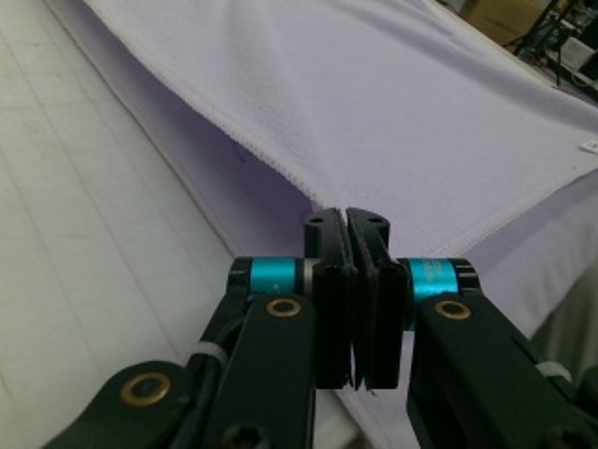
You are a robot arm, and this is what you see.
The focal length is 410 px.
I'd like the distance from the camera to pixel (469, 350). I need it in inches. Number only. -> 2.4
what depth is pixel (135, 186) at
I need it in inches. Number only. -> 6.2
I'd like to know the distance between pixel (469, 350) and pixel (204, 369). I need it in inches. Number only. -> 1.6
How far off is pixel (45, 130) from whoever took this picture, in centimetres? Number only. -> 16.2
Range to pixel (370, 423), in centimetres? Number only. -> 10.6
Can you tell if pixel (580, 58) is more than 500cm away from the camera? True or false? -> false
